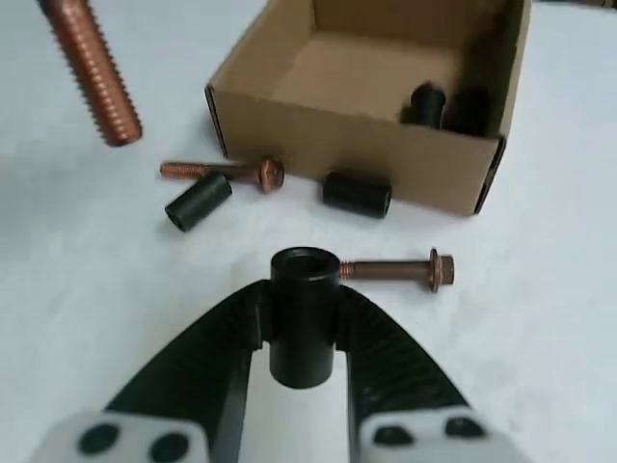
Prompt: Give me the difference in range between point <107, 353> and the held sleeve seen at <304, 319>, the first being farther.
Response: 7.5 cm

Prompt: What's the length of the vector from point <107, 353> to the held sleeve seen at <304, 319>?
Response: 12.2 cm

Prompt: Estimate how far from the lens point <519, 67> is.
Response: 22.5 cm

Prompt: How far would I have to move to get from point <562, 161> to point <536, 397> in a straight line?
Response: 14.3 cm

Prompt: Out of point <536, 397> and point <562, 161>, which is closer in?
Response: point <536, 397>

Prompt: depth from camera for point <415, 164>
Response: 21.9 cm

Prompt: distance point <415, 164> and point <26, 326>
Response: 20.5 cm

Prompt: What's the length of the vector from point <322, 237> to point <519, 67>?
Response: 13.5 cm

